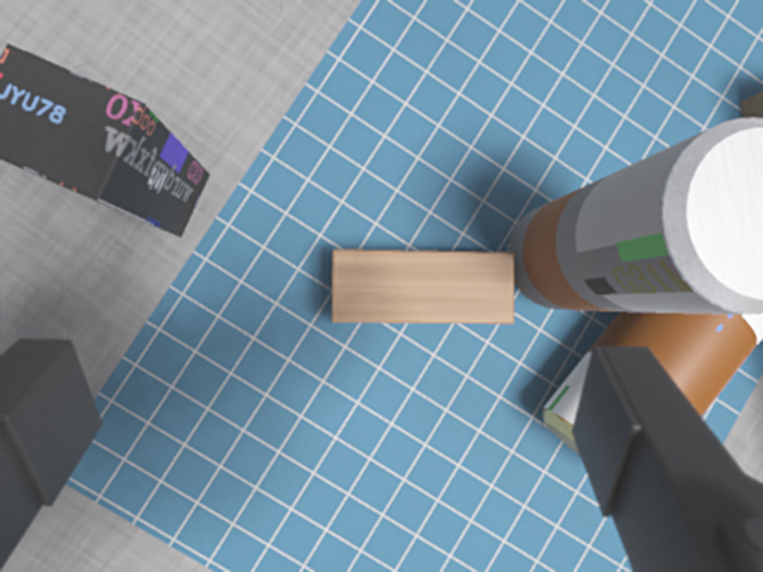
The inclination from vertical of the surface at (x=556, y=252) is 0 degrees.
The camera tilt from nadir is 6 degrees.
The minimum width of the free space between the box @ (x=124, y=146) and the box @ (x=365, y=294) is 6.8 cm.
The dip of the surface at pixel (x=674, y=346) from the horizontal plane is 27 degrees.
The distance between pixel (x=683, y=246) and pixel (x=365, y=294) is 12.9 cm.
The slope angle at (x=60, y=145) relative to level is 0 degrees.
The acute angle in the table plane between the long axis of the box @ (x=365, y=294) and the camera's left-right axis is 1 degree.
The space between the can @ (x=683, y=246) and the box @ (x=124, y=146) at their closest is 14.8 cm.
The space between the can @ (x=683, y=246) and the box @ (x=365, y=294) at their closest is 0.5 cm.
